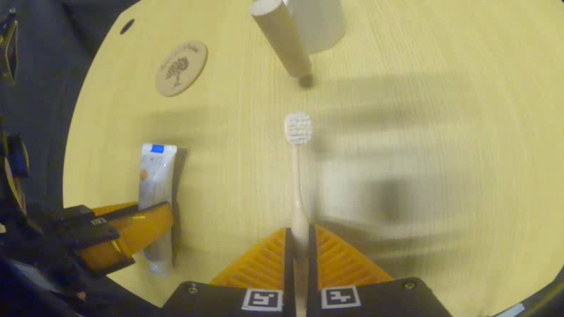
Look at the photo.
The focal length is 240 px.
The point at (355, 250) has a depth from the camera of 11 cm.
Between the point at (480, 155) and the point at (438, 8), the object deeper in the scene is the point at (438, 8).
From the point at (397, 284) to the point at (215, 17) it is 37 cm.
